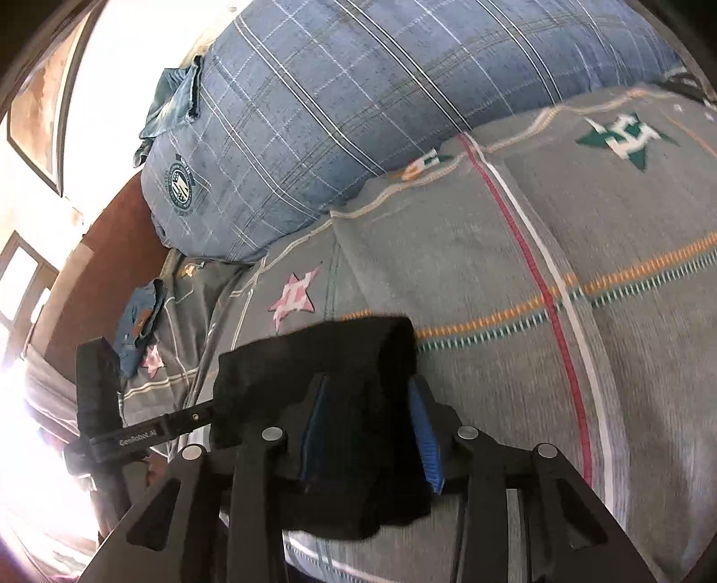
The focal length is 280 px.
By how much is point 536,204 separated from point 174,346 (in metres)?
0.67

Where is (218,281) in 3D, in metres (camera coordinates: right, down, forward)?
(-0.344, -0.063, 0.583)

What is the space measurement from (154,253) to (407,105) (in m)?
0.86

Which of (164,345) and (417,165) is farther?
(164,345)

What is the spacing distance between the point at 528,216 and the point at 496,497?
171 mm

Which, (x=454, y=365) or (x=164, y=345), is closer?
(x=454, y=365)

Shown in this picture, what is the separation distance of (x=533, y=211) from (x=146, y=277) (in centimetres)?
97.5

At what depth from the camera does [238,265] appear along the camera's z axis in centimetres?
62.3

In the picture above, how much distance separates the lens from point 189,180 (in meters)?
0.50

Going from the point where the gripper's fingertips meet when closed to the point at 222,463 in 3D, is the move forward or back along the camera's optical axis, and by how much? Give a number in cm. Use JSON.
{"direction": "back", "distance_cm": 6.2}

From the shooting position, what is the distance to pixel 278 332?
30.9cm

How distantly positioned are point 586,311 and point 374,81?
384 mm

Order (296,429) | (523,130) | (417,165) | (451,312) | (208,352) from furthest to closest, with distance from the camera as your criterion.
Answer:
(208,352), (417,165), (523,130), (451,312), (296,429)

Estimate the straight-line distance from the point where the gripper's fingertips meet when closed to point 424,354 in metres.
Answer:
0.05

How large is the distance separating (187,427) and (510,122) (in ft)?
1.44

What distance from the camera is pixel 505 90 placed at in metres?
0.25

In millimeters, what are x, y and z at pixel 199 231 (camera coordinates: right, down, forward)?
(-422, -196, 595)

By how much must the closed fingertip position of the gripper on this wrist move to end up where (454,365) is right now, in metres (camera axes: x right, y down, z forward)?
(0.051, -0.004, 0.023)

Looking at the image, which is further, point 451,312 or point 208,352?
point 208,352

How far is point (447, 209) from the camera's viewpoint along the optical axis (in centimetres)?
22.3

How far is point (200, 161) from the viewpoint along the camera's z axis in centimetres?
45.9

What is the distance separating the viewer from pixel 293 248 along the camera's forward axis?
0.44 m

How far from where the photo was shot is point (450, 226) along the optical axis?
208mm

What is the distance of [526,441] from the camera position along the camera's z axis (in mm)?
105

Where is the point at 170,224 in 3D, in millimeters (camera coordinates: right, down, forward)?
(-554, -239, 620)

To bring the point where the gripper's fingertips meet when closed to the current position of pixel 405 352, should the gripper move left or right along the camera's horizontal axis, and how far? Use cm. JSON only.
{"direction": "right", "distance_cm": 2.2}

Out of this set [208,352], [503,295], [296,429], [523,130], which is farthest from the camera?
[208,352]
